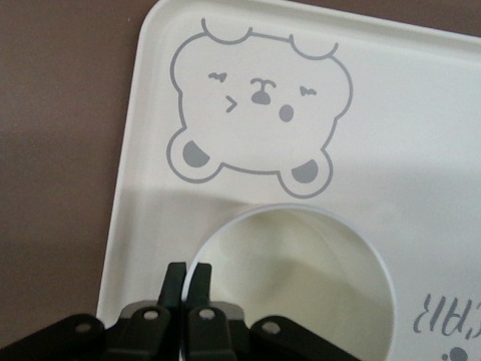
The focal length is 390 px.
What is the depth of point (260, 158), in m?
0.218
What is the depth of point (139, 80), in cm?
20.8
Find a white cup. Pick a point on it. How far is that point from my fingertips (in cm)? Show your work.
Where the fingertips would meet: pixel (188, 299), depth ≈ 16.4 cm
White cup: pixel (300, 284), depth ≈ 20.7 cm
Ahead = object depth - fingertip depth = 20.7 - 16.4 = 4.3 cm
Right of the fingertips ≈ 5.7 cm
Down from the fingertips ≈ 0.8 cm
Distance = √(ahead² + right² + down²) = √(4.3² + 5.7² + 0.8²) = 7.2 cm
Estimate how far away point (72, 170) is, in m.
0.213
